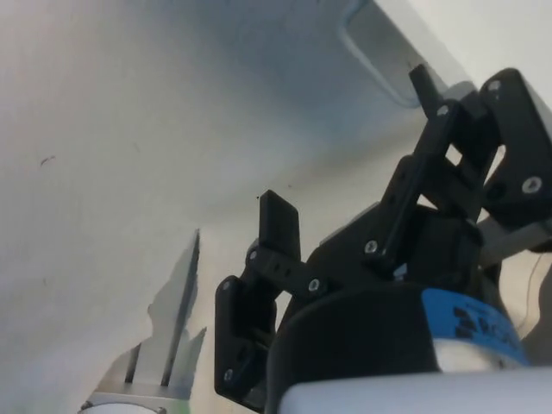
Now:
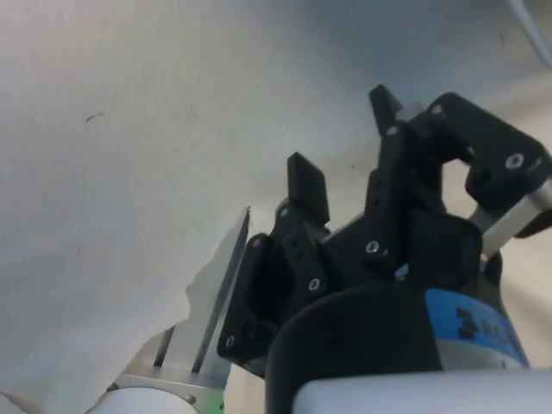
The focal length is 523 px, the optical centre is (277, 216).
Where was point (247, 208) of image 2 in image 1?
[197, 230]
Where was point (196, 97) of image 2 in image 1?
[139, 136]
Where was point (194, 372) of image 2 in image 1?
[163, 385]
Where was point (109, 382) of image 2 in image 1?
[82, 401]
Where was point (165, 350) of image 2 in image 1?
[134, 367]
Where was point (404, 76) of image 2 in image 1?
[325, 103]
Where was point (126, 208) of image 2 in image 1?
[84, 239]
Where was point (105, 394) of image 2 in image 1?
[81, 411]
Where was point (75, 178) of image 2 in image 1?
[35, 216]
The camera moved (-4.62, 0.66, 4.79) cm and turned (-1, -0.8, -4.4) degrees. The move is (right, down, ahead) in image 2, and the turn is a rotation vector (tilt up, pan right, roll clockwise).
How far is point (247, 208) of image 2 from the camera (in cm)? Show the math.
In image 1: (197, 230)
Lens distortion: small
Without the rotation = (197, 230) rotated by (1, 0.8, 4.4) degrees = (204, 215)
Shift in x = 204 - 247 = -43 px
Pixels from centre = 204 - 277 = -73 px
Depth = (focal length × move right - pixels from centre × move ahead) / shift = (523 × (-4.62) - (-73) × 4.79) / (-43) = (-2416.26 - (-349.67)) / (-43) = -2066.59 / (-43) = 48.1 cm
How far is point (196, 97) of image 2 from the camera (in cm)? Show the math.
In image 1: (139, 136)
Lens distortion: small
Without the rotation = (139, 136) rotated by (1, 0.8, 4.4) degrees = (153, 117)
Shift in x = 153 - 196 = -43 px
Pixels from centre = 153 - 277 = -124 px
Depth = (focal length × move right - pixels from centre × move ahead) / shift = (523 × (-4.62) - (-124) × 4.79) / (-43) = (-2416.26 - (-593.96)) / (-43) = -1822.3 / (-43) = 42.4 cm
